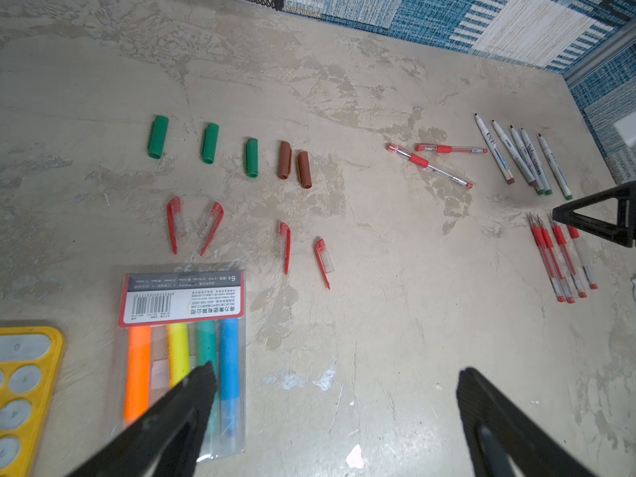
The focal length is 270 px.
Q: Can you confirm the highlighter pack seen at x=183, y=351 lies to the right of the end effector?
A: no
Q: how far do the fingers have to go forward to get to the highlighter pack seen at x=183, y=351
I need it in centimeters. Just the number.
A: 8.9
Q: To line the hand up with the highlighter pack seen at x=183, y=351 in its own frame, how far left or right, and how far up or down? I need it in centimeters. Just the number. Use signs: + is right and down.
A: [-12.4, 8.9]
